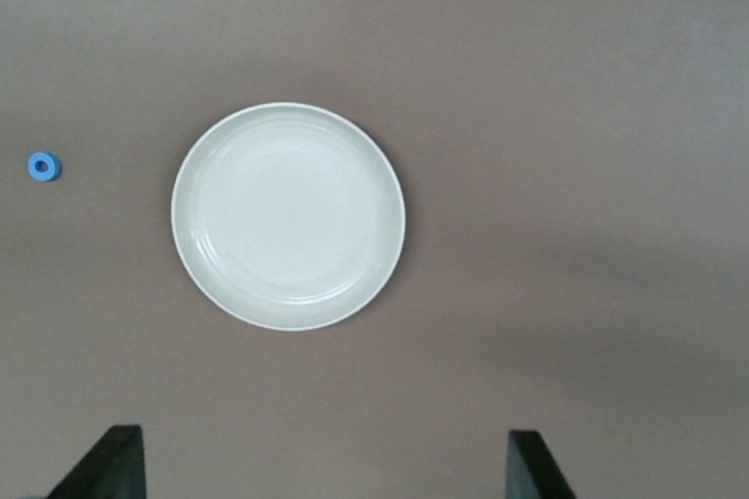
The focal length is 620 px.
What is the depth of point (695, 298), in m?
0.56
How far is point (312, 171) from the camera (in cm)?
53.7
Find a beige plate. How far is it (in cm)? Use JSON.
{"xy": [288, 218], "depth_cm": 54.7}
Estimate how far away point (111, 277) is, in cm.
56.8
